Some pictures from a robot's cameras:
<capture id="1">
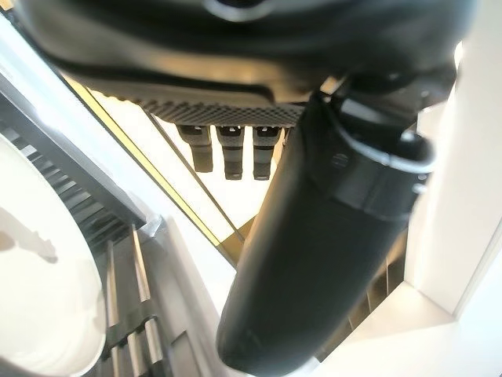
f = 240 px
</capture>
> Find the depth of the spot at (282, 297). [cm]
7.0 cm
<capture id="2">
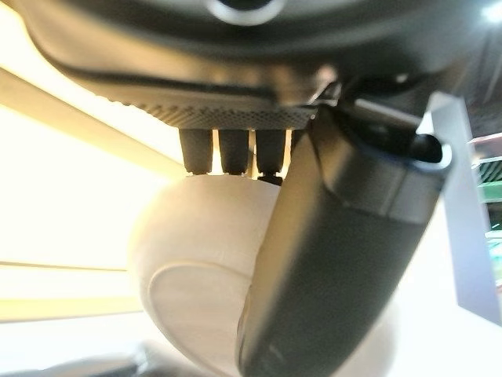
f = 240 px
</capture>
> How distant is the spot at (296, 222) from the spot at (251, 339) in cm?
5.8 cm
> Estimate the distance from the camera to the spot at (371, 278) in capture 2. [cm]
7.4 cm
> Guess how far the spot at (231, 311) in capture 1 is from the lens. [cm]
8.4 cm
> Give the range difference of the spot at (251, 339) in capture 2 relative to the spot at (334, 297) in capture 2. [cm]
2.7 cm
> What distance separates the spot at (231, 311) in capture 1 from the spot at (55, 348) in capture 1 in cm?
17.8 cm
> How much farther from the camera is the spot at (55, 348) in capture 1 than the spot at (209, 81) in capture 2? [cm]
10.6 cm
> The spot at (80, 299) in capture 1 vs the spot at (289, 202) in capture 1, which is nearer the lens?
the spot at (289, 202) in capture 1
